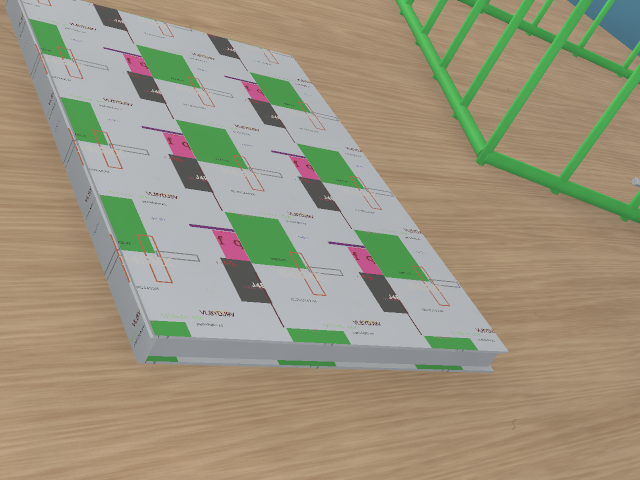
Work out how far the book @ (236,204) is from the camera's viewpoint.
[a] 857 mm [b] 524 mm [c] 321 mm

[c]

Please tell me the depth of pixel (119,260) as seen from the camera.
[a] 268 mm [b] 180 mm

[a]

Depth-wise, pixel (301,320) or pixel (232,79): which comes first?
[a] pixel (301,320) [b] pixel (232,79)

[a]

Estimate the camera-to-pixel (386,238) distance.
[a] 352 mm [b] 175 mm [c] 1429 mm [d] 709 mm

[a]

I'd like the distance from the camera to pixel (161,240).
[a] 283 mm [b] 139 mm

[a]

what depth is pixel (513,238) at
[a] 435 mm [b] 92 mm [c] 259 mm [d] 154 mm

[a]

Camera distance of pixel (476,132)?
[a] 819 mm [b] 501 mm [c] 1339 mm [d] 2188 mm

[b]

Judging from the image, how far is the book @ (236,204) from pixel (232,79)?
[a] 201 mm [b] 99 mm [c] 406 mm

[b]

